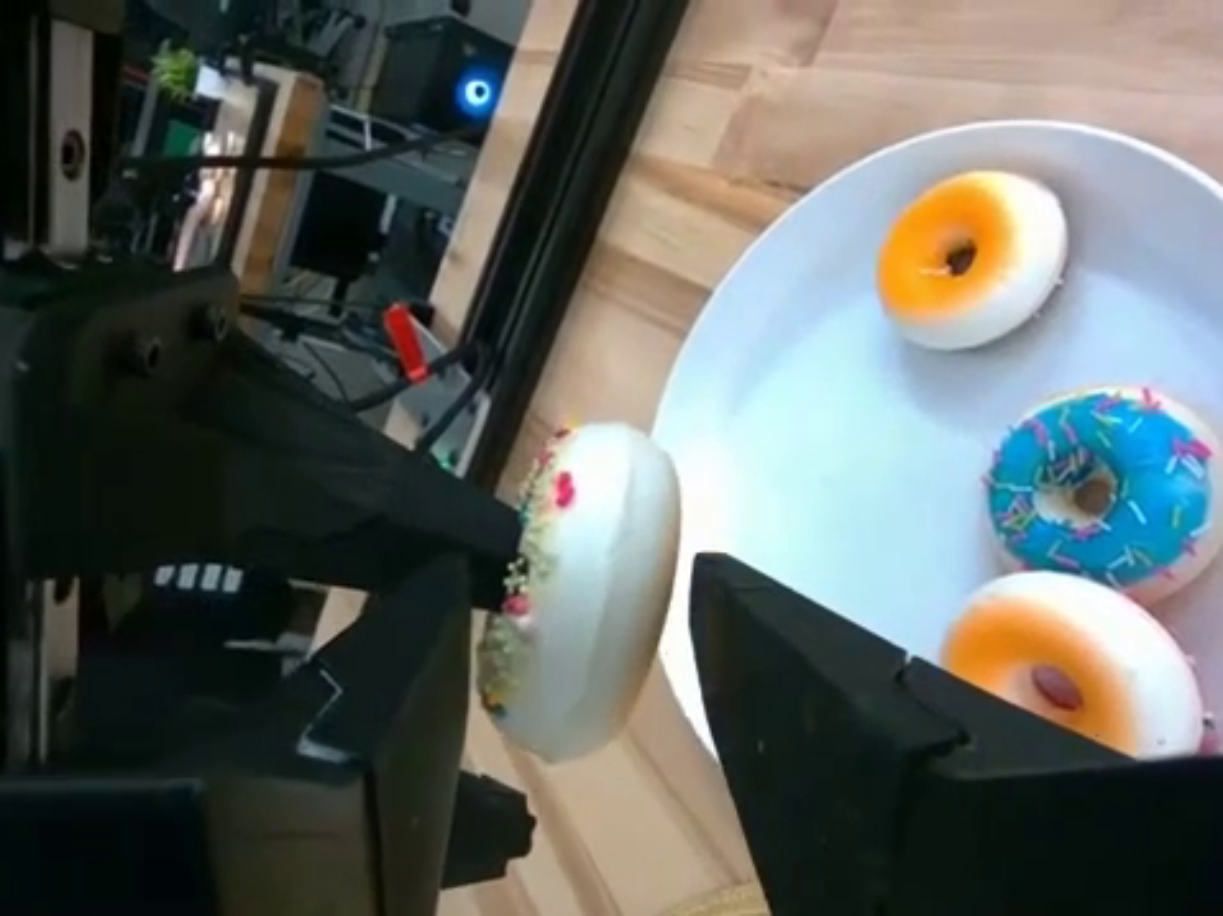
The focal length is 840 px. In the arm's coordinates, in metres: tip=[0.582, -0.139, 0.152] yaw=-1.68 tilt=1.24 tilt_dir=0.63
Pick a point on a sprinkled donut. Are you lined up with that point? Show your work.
Sprinkled donut: pixel (1111, 474)
Going straight down, the gripper lands at: (1123, 668)
Gap right in the picture ~ 0.002 m
Gap up in the picture ~ 0.043 m
Picture right, in the arm's axes = (cos(yaw), sin(yaw)) = (cos(-1.68), sin(-1.68)) = (-0.109, -0.994)
Picture up, in the arm's axes = (-sin(yaw), cos(yaw)) = (0.994, -0.109)
Move = gap right * picture right + gap up * picture up = 0.002 * (-0.109, -0.994) + 0.043 * (0.994, -0.109) = (0.043, -0.007) m
New position = tip + move = (0.582, -0.139) + (0.043, -0.007) = (0.625, -0.146) m
Distance to move = sqrt(0.043**2 + (-0.007)**2) = 0.044 m
Lined up (within 0.02 m)? 0.044 >= 0.02, so no
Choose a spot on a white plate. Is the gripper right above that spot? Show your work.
White plate: pixel (832, 426)
Going straight down, the gripper lands at: (1123, 668)
Gap right in the picture ~ -0.076 m
Gap up in the picture ~ 0.089 m
Picture right, in the arm's axes = (cos(yaw), sin(yaw)) = (cos(-1.68), sin(-1.68)) = (-0.109, -0.994)
Picture up, in the arm's axes = (-sin(yaw), cos(yaw)) = (0.994, -0.109)
Move = gap right * picture right + gap up * picture up = -0.076 * (-0.109, -0.994) + 0.089 * (0.994, -0.109) = (0.097, 0.066) m
New position = tip + move = (0.582, -0.139) + (0.097, 0.066) = (0.679, -0.073) m
Distance to move = sqrt(0.097**2 + 0.066**2) = 0.117 m
Lined up (within 0.02 m)? 0.117 >= 0.02, so no
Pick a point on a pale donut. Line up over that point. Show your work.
Pale donut: pixel (569, 640)
Going straight down, the gripper lands at: (1123, 668)
Gap right in the picture ~ 0.003 m
Gap up in the picture ~ -0.007 m (measured parallel to the ground, though from here the point appears above the landing spot)
Picture right, in the arm's axes = (cos(yaw), sin(yaw)) = (cos(-1.68), sin(-1.68)) = (-0.109, -0.994)
Picture up, in the arm's axes = (-sin(yaw), cos(yaw)) = (0.994, -0.109)
Move = gap right * picture right + gap up * picture up = 0.003 * (-0.109, -0.994) + (-0.007) * (0.994, -0.109) = (-0.007, -0.002) m
New position = tip + move = (0.582, -0.139) + (-0.007, -0.002) = (0.575, -0.141) m
Distance to move = sqrt((-0.007)**2 + (-0.002)**2) = 0.007 m
Lined up before moving (within 0.02 m)? 0.007 < 0.02, so yes
